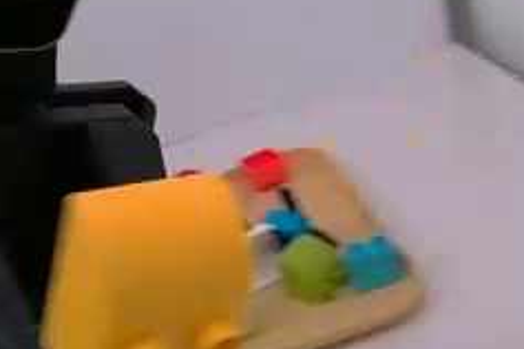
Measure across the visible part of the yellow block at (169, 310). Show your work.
True size ≈ 3.7 cm
Edge pixels: (43, 330), (246, 298)
Apparent size = √((246 − 43)² + (330 − 298)²) = 206 px
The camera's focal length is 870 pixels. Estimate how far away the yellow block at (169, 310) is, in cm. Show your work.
Distance = focal length × true size / apparent size = 870 × 3.7 / 206 = 15.6 cm
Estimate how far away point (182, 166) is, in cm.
82.7
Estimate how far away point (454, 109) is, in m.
0.761
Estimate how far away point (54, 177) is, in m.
0.220
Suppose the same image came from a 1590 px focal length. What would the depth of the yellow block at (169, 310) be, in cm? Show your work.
Distance = focal length × true size / apparent size = 1590 × 3.7 / 206 = 28.6 cm
